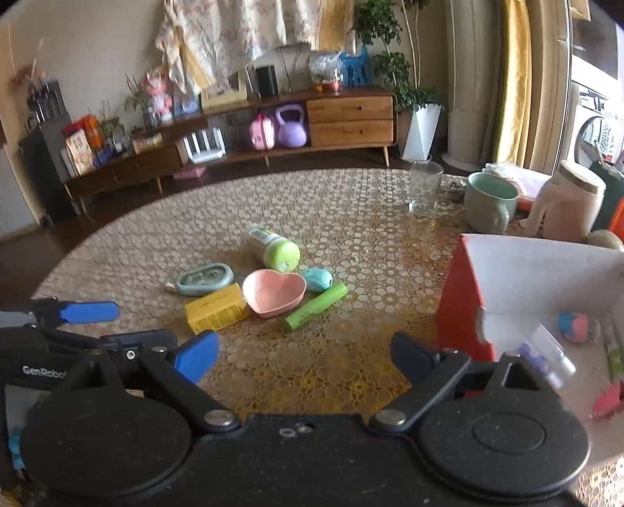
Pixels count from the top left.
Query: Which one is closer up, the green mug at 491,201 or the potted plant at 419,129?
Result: green mug
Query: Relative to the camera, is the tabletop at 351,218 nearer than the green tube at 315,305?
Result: No.
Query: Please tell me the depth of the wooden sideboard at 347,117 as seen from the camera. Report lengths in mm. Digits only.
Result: 1493
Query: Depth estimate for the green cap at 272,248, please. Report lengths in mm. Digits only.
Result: 353
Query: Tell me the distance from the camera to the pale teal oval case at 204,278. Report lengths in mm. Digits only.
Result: 373
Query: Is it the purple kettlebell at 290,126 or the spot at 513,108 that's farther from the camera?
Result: purple kettlebell at 290,126
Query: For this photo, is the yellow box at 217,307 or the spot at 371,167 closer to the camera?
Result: yellow box at 217,307
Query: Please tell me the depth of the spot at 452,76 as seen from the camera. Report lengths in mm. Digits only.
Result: 1309
